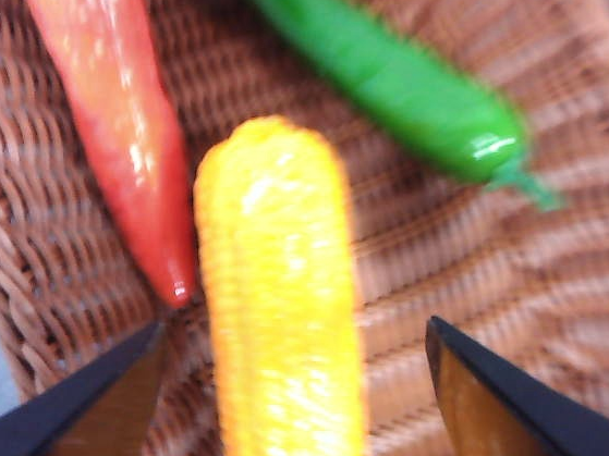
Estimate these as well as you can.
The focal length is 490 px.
Does the brown wicker basket at (543, 286) lie on the left-hand or right-hand side of the gripper? -> Right
Does the green vegetable at (448, 120) lie on the left-hand or right-hand side of the gripper? -> Right
In the wrist-mounted camera's picture, how far above or below the tool's aim does the corn at (271, 219) appear in centimetres? -> Up by 2.0 cm
vertical offset of the green vegetable at (448, 120) from the tool axis in the end effector's frame in centimetres? -> Up by 4.3 cm
